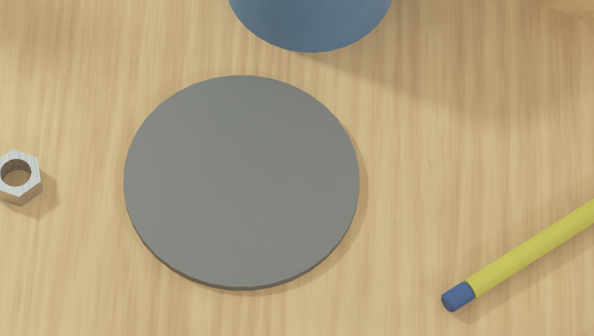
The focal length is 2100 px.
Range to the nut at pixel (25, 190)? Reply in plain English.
Its depth is about 858 mm.
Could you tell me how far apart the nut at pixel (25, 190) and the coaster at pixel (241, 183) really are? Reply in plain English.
Just about 89 mm.
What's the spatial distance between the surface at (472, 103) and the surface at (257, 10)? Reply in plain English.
That's roughly 100 mm.
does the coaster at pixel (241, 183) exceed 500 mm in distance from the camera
yes
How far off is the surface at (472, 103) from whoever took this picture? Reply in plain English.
I'd say 893 mm.
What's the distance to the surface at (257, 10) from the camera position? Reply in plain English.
Its depth is about 885 mm.
